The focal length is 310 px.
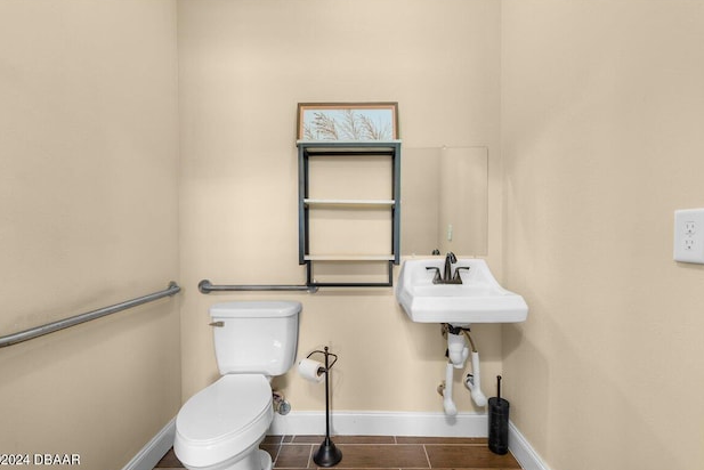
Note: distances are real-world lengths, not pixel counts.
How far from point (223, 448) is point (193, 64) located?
72.6 inches

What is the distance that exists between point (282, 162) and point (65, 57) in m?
0.91

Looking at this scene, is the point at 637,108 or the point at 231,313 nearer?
the point at 637,108

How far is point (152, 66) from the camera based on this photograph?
5.04 feet

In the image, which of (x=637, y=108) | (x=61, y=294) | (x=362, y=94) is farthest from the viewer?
(x=362, y=94)

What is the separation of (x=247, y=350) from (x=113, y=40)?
1468 mm

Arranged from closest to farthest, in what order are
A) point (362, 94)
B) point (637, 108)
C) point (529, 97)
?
point (637, 108), point (529, 97), point (362, 94)

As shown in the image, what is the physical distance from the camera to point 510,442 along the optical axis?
1.60m

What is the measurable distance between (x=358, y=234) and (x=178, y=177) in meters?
1.04

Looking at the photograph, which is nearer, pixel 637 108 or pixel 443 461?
pixel 637 108

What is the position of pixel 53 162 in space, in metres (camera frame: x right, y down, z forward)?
(-0.99, -0.24, 1.04)

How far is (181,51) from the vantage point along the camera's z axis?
5.71ft

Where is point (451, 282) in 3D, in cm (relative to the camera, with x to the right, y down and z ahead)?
(50, 24, 158)

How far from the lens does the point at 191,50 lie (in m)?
1.74

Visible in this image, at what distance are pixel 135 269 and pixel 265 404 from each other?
2.71 ft

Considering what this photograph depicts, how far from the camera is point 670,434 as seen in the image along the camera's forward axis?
31.4 inches

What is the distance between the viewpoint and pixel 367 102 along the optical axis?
172 centimetres

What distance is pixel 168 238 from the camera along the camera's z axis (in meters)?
1.65

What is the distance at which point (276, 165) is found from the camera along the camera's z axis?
1.73 metres

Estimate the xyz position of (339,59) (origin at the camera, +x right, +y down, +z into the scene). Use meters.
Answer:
(-0.07, -0.95, 1.72)

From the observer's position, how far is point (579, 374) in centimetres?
113

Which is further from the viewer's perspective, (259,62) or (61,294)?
(259,62)

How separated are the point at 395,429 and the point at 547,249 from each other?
1.23 m
